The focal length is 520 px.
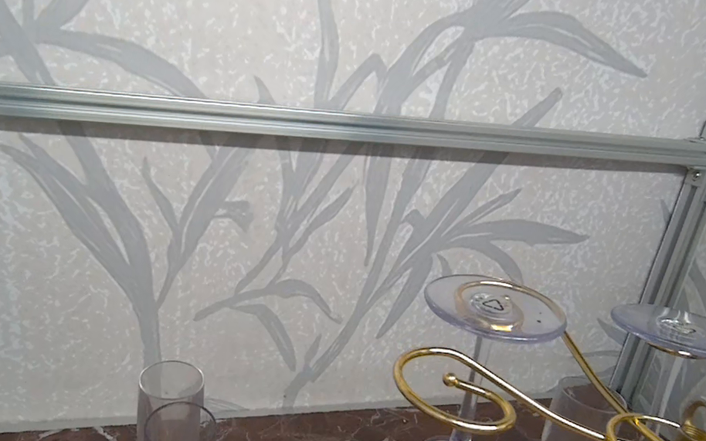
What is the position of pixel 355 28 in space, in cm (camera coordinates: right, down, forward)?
(-0.3, -21.3, 65.6)

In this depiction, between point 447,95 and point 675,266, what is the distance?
1.615 feet

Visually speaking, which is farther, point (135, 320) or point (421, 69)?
point (421, 69)

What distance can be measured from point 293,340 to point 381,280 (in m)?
0.152

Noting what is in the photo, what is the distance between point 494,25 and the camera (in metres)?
0.725

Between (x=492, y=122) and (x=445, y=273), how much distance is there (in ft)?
0.691

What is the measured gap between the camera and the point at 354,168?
0.707 metres

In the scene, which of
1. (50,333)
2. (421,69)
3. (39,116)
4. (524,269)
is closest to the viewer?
(39,116)

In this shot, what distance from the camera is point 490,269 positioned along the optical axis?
0.845 meters

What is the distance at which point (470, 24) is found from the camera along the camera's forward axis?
712mm

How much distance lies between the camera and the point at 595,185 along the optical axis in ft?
2.843

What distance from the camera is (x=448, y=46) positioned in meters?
0.709

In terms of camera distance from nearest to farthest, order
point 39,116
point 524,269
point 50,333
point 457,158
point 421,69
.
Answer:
point 39,116
point 50,333
point 421,69
point 457,158
point 524,269

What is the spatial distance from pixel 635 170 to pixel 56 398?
0.902 m

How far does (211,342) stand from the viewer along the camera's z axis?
0.695 m

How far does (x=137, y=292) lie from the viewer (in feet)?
2.081

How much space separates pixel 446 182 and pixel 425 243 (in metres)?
0.086

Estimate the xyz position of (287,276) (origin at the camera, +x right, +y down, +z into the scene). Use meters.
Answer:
(-0.094, 0.073, 0.713)

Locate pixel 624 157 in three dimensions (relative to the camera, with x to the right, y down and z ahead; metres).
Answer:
(0.378, -0.080, 0.841)

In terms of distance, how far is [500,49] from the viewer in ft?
2.427

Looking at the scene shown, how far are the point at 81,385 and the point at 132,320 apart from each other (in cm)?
11.3

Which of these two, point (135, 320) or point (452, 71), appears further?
point (452, 71)
